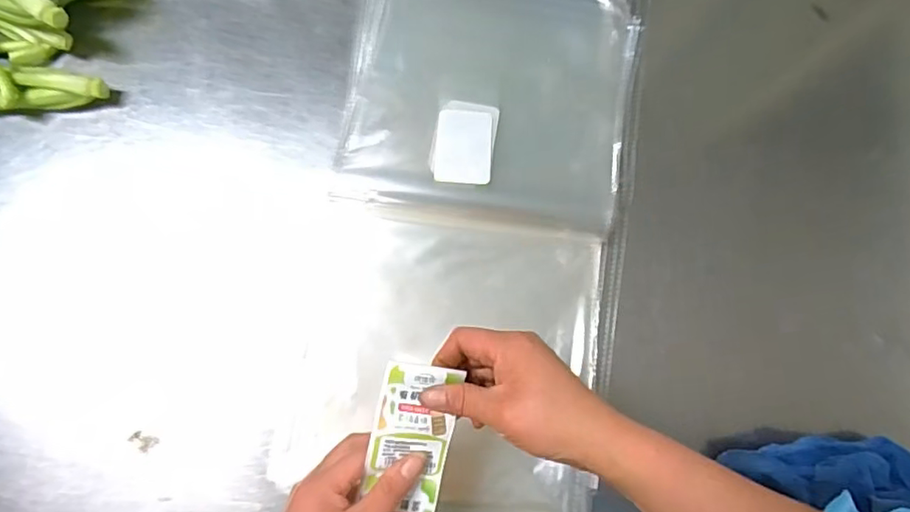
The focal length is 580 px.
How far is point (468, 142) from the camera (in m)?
0.531
